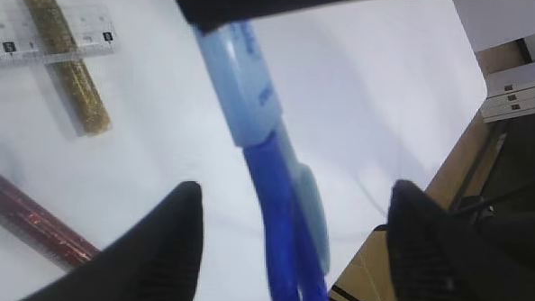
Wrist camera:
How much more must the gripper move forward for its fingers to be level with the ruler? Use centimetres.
10.7 centimetres

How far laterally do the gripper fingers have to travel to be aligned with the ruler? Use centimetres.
13.1 centimetres to the left

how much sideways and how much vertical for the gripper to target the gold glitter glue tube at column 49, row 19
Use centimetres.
12.6 centimetres to the left; 2.6 centimetres up

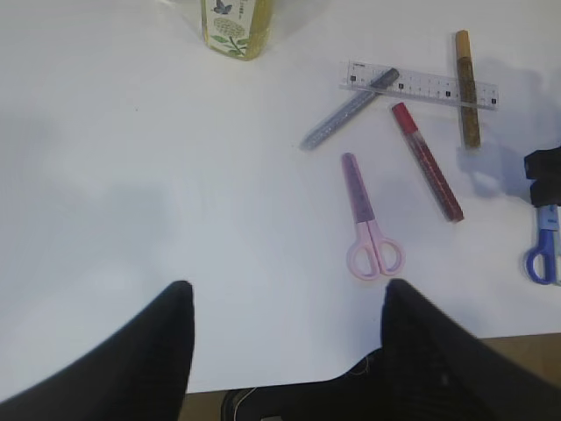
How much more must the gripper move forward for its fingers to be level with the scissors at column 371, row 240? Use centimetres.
26.2 centimetres

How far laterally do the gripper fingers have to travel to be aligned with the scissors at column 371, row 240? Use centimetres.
8.1 centimetres to the right

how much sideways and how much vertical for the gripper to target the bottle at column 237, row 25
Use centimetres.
4.2 centimetres to the left; 7.6 centimetres up

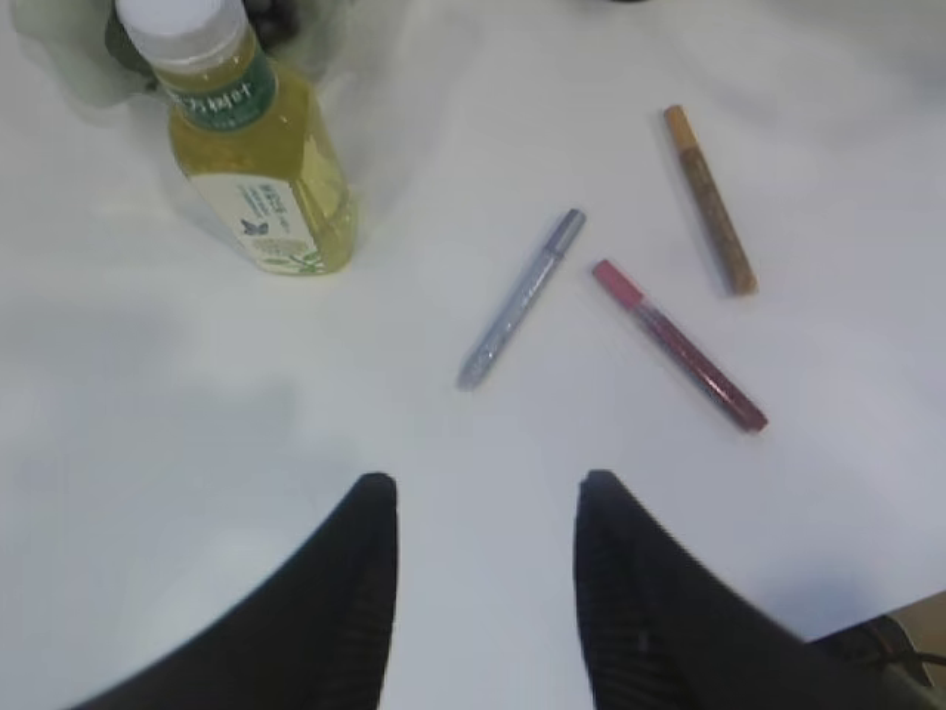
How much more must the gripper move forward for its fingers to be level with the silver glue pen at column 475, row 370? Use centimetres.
27.5 centimetres

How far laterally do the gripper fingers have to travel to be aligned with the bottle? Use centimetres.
9.7 centimetres to the left

